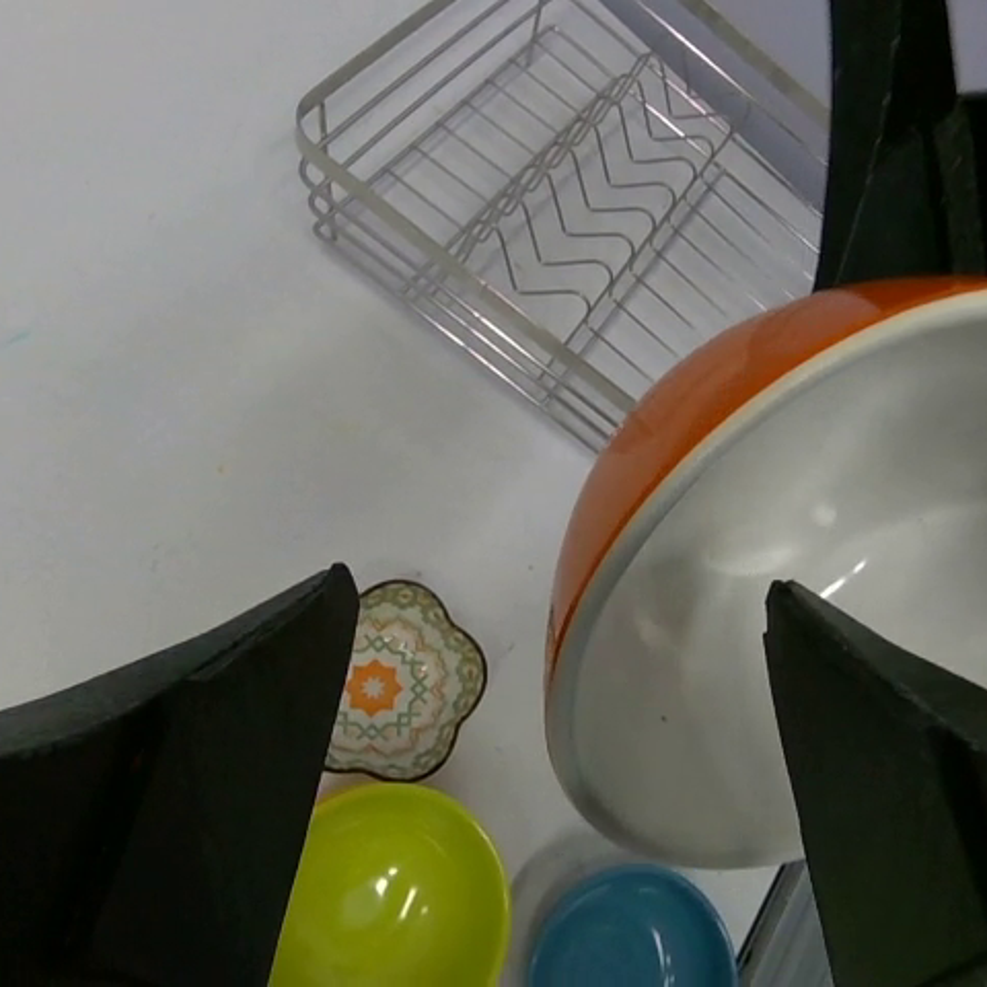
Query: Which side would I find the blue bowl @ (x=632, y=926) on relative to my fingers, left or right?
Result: Right.
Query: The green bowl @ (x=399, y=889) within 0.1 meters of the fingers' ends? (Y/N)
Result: N.
